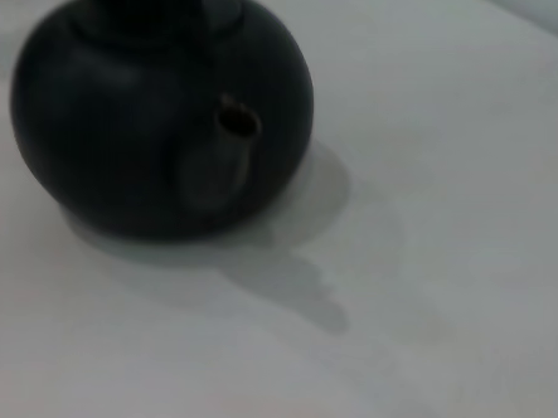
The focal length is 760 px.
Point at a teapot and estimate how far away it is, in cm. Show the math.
Pixel: (136, 131)
Edges: (36, 27), (295, 168)
Apparent span = √((295 − 36)² + (168 − 27)²) = 295 px
True span ≈ 12.3 cm
Depth = focal length × true span / apparent span = 760 × 12.3 / 295 = 31.7 cm
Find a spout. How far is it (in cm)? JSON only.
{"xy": [224, 150], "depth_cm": 25.2}
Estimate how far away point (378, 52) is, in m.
0.498
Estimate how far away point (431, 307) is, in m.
0.308
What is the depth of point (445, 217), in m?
0.357
